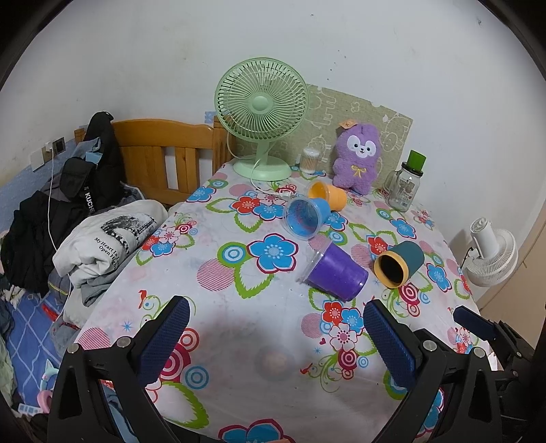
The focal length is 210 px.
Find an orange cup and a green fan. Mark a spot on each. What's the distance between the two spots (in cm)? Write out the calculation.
Orange cup: at (328, 194), depth ~ 42.0 cm
Green fan: at (261, 119), depth ~ 42.2 cm
Gap in the image plane ~ 22.7 cm
Depth gap = 42.2 - 42.0 = 0.2 cm
Total distance = sqrt(gap in the image plane**2 + depth gap**2) = sqrt(22.7**2 + 0.2**2) = 22.7 cm
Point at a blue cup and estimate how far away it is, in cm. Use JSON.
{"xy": [307, 216], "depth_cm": 39.6}
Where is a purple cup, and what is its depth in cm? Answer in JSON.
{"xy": [336, 271], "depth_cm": 26.0}
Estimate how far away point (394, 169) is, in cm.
62.2
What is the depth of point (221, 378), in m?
0.187
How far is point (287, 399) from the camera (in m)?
0.178
